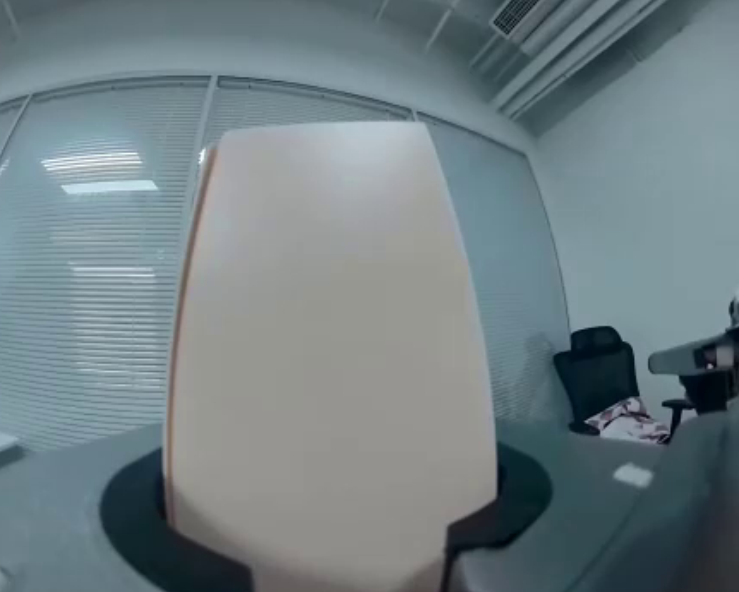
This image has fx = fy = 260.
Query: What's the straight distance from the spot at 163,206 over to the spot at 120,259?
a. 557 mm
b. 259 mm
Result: b
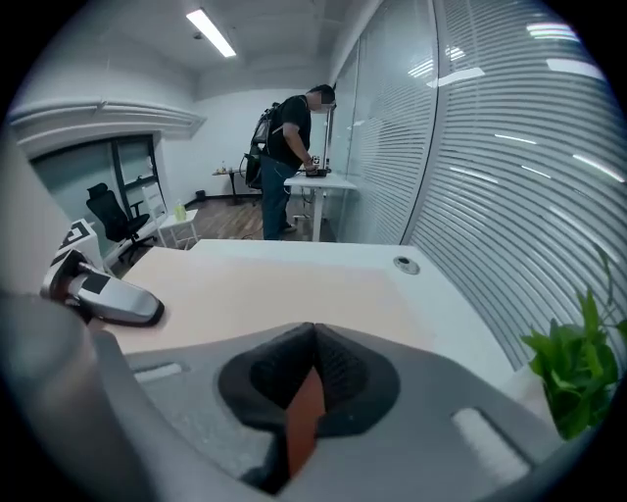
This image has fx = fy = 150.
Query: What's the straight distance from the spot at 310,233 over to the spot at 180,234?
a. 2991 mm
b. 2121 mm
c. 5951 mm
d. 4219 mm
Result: b
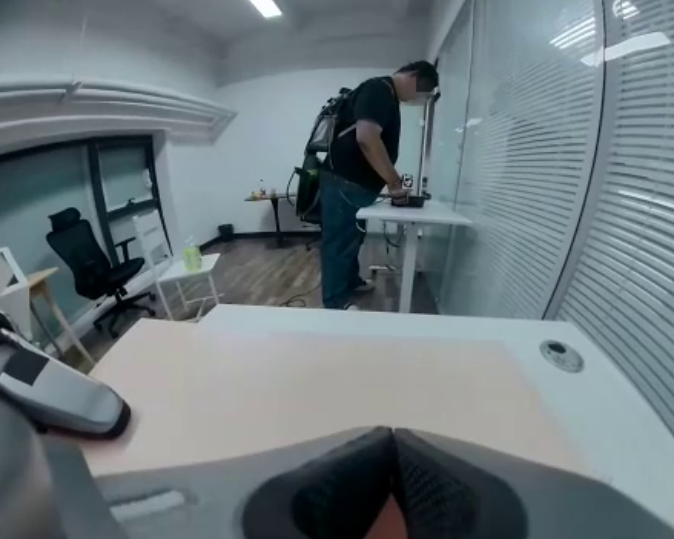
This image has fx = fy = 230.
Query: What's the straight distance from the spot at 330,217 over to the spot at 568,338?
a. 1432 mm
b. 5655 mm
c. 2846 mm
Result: a
